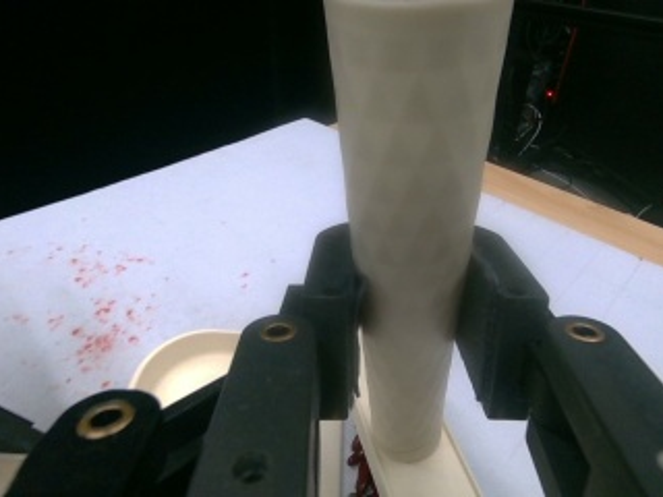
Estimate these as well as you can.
Guess how far point column 274, row 54 is from the lens. Measure in m.
Answer:
Approximately 1.360 m.
Is the cylinder at column 417, row 226 less than 0.12 m away from where the picture was taken? Write 1 for yes and 0 for no.
Answer:
1
Point column 479, row 332 or point column 38, row 340: which one is farther away from the camera?
Answer:
Point column 38, row 340.
Could you tell me how far apart the cylinder at column 417, row 226 and point column 274, row 54 really are (m)?
Answer:
About 1.421 m apart.
Depth comparison between point column 355, row 259 and point column 125, row 40: which is farther?
Answer:
Point column 125, row 40 sits farther back.
Along the viewing direction, how far away is point column 620, row 127 (m)?
Answer:
Looks like 1.515 m.
Would you say point column 46, row 462 lies more than 0.03 m from where the camera is? Write 1 for yes and 0 for no.
Answer:
1
Find the distance between point column 620, row 127 and point column 38, row 340. Measure in m.
Answer:
Just about 1.791 m.
